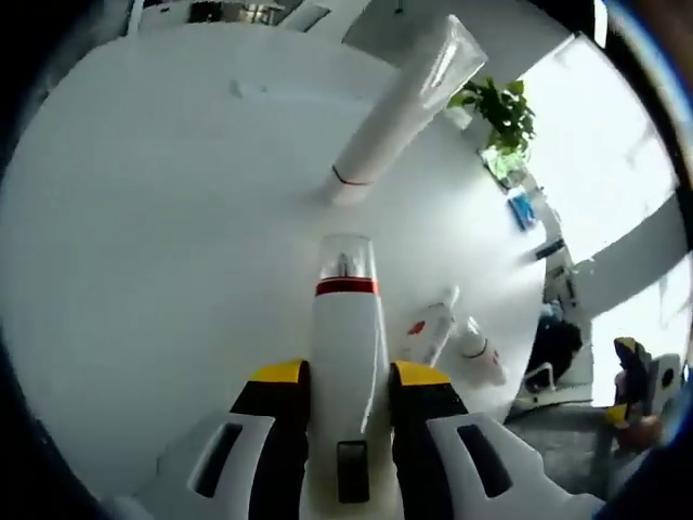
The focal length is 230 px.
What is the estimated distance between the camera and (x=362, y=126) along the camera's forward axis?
5.68 inches

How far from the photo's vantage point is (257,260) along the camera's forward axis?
15.3 centimetres

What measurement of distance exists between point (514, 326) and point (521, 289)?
0.131 meters

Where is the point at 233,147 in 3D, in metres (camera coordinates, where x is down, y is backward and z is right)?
(-0.106, -0.179, -0.111)

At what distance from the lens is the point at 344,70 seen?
16.75 inches

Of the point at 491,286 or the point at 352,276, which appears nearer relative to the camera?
the point at 352,276

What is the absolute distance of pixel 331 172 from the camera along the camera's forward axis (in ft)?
0.613

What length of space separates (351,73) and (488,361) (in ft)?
2.115

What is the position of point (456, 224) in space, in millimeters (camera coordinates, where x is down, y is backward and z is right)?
(-55, -331, 165)

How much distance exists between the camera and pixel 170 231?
12.4 cm

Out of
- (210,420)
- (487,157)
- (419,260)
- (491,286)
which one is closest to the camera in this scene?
(210,420)

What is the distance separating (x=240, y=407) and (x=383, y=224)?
209 mm

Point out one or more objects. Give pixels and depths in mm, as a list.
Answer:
- white bottle (347, 325): 110 mm
- white tube (396, 115): 126 mm
- red label (419, 327): 180 mm
- round white table (162, 250): 117 mm
- potted plant (501, 113): 595 mm

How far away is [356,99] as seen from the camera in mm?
360

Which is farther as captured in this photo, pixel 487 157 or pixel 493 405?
pixel 487 157

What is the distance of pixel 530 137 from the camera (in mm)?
617

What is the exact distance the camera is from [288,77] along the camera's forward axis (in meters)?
0.287

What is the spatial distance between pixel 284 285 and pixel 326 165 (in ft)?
0.465
